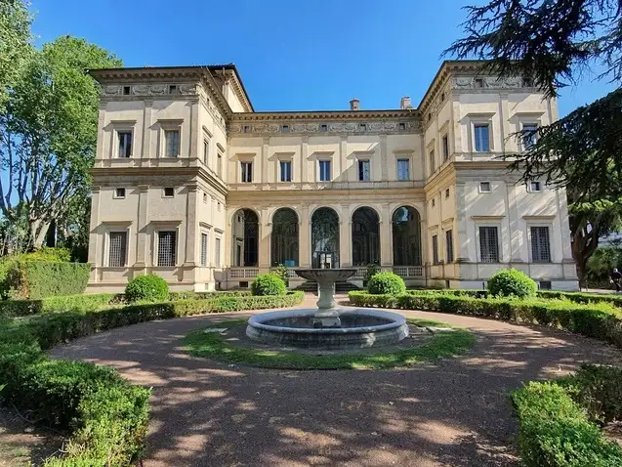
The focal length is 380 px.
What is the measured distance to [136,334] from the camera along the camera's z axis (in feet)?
33.0

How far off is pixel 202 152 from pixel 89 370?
2032 centimetres

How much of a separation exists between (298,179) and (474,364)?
22153mm

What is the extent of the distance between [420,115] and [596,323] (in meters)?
21.6

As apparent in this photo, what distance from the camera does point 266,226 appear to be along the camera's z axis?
27162 mm

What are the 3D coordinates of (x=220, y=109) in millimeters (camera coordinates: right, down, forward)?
(-6323, -8614, 26353)

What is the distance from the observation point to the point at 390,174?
27.3 metres

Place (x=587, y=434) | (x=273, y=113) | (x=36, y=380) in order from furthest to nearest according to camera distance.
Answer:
(x=273, y=113) → (x=36, y=380) → (x=587, y=434)

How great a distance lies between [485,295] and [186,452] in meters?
15.6

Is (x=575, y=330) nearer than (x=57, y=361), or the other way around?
(x=57, y=361)

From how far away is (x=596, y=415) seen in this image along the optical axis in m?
3.75

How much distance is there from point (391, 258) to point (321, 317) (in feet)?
57.4

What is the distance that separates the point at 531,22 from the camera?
6781 millimetres

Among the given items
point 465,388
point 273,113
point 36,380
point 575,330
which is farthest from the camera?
point 273,113

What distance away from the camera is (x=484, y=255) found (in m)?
21.7

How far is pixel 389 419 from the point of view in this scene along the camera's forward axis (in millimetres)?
4299

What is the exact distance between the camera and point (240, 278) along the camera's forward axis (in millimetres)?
26284

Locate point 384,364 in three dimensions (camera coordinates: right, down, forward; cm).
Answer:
(126, 226, 649)

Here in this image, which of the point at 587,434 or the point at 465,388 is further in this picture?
the point at 465,388

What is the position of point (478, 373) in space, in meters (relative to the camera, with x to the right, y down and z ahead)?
(2.70, 2.25, 6.05)

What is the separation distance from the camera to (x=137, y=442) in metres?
3.38

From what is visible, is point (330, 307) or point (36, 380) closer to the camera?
point (36, 380)

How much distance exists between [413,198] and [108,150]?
2023cm
